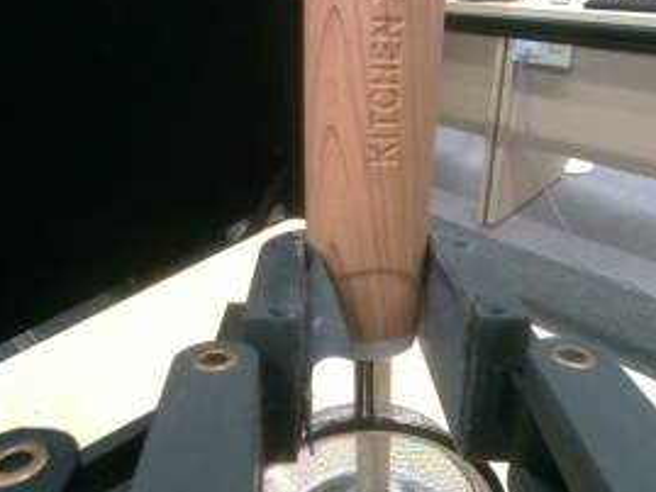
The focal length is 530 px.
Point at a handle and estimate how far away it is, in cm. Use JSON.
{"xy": [374, 130], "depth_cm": 8.9}
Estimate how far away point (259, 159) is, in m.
1.575
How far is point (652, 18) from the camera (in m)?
1.125
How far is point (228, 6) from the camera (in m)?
1.310
